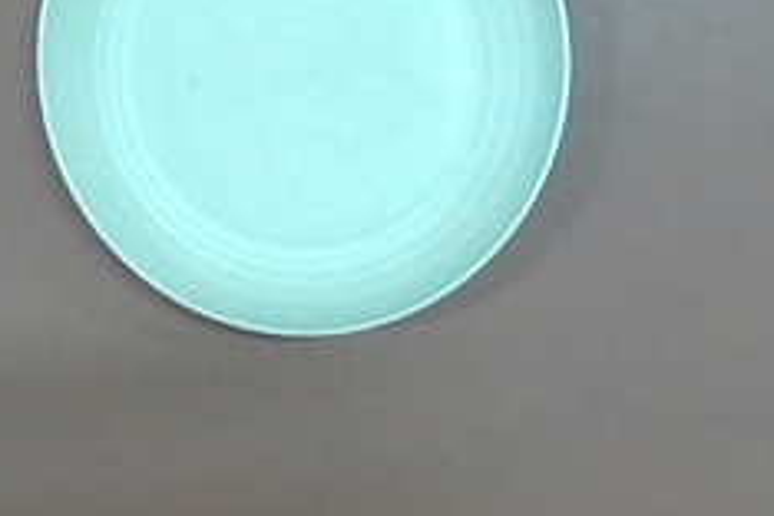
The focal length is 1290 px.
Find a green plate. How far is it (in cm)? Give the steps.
Position in the image: (302, 51)
Edge pixels: (38, 61), (567, 61)
Size in the image = 567 - 38 = 529 px
Physical size ~ 22.5 cm
Depth = focal length * physical size / size in the image = 1290 * 22.5 / 529 = 54.9 cm
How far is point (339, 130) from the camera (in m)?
0.564
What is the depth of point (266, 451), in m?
0.602
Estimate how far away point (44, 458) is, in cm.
60.3
